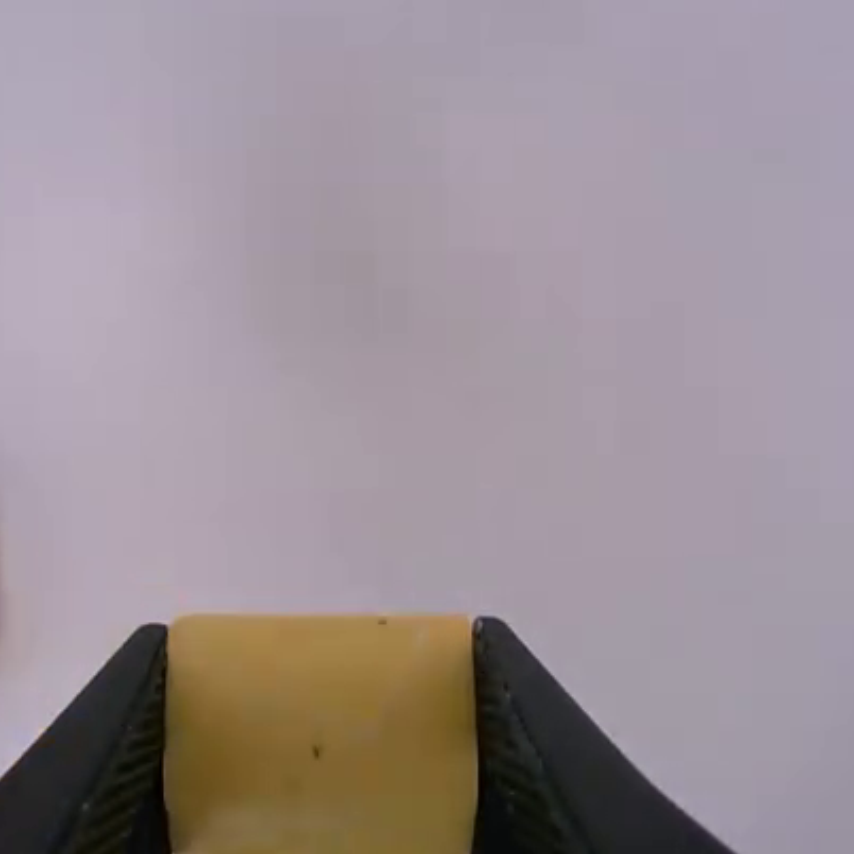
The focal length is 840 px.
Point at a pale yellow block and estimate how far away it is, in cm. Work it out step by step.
Position in the image: (321, 733)
Edges: (166, 739), (474, 739)
Apparent size = 474 - 166 = 308 px
Real size: about 3.1 cm
Depth = focal length * real size / apparent size = 840 * 3.1 / 308 = 8.5 cm
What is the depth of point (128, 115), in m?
0.199
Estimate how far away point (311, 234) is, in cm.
20.7
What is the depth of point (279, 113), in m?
0.198
